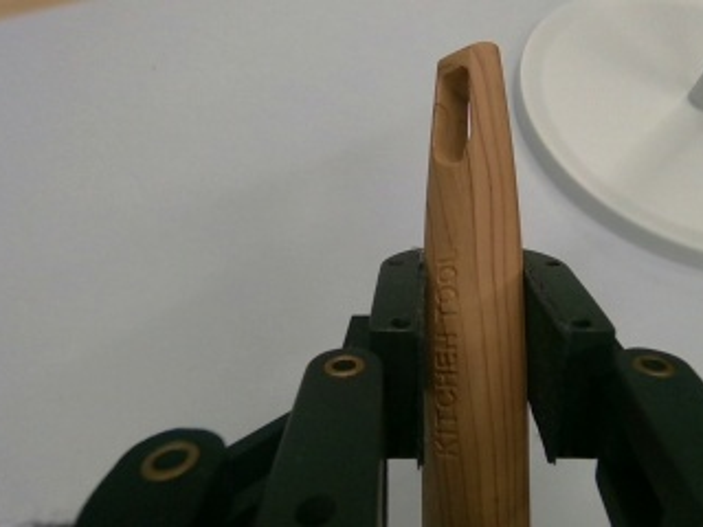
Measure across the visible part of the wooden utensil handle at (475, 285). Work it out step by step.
True span ≈ 1.7 cm
Opposite edges: (429, 285), (521, 285)
Span in the image = 521 − 429 = 92 px
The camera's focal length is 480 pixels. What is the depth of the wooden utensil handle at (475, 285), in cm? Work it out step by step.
Depth = focal length × true span / span in the image = 480 × 1.7 / 92 = 8.9 cm
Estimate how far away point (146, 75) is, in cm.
25.9
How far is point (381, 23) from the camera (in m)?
0.291
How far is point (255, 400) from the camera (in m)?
0.178
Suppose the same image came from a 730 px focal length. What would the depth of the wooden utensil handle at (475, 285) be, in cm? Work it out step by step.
Depth = focal length × true span / span in the image = 730 × 1.7 / 92 = 13.5 cm
